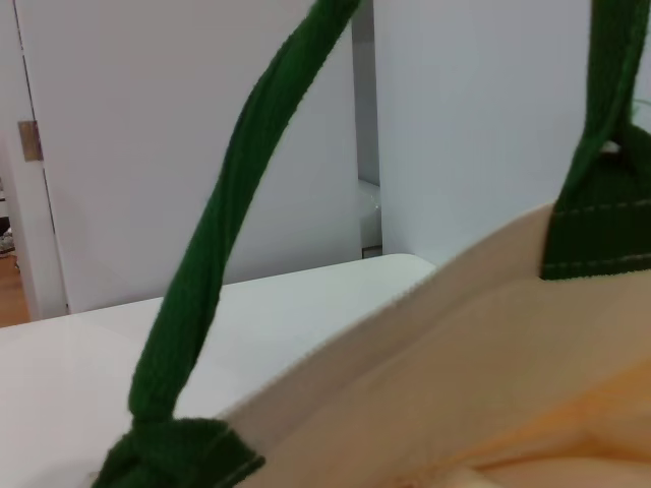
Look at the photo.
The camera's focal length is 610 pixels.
Which object, point column 113, row 434 or point column 381, row 99, has more distance to the camera? -> point column 381, row 99
I'm trying to tell which is farther from the camera, point column 116, row 115 or point column 276, row 265. -> point column 276, row 265
Give me the depth of point column 307, row 162. Answer in centimetres. No need to be exact. -> 84 cm
